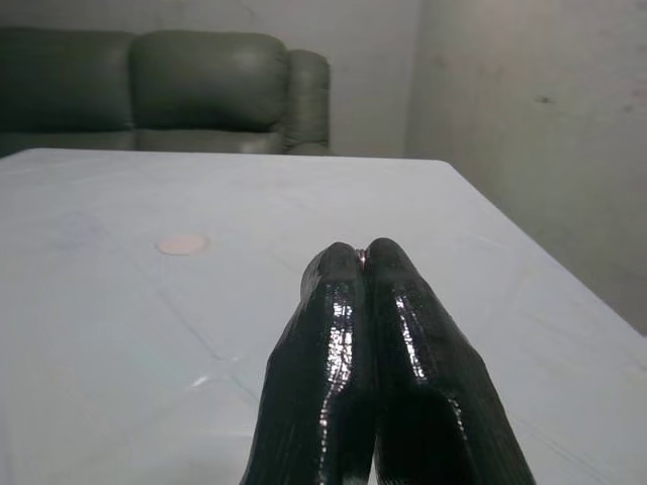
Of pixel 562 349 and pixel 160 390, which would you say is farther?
pixel 562 349

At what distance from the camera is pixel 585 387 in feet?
0.85

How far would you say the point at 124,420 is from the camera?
223 millimetres

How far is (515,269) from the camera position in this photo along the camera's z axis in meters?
0.41

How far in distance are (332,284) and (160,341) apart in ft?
0.82

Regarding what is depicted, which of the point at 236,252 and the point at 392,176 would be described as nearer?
the point at 236,252

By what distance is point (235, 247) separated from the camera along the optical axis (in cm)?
42.2

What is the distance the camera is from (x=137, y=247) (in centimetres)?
41.4

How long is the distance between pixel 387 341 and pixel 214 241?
0.39 meters

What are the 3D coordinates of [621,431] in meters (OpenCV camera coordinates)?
(0.165, 0.108, 0.228)

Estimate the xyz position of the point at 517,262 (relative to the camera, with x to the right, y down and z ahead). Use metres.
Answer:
(0.199, 0.026, 0.420)

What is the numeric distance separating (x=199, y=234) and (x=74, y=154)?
60.8 cm

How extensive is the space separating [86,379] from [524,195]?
0.87 metres

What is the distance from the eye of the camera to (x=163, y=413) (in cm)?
22.9

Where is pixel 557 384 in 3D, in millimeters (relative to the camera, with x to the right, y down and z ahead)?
(149, 94, 261)

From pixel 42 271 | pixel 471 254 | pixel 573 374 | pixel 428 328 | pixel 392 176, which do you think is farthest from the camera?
pixel 392 176

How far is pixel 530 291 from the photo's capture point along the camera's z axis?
368 mm

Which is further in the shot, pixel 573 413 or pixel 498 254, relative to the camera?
pixel 498 254

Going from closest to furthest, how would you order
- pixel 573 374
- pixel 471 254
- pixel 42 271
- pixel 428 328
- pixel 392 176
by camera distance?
pixel 428 328, pixel 573 374, pixel 42 271, pixel 471 254, pixel 392 176

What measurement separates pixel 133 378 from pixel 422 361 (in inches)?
9.46

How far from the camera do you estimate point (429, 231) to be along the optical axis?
18.95 inches

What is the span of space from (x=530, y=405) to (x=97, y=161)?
2.888 ft

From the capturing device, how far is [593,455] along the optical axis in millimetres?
213
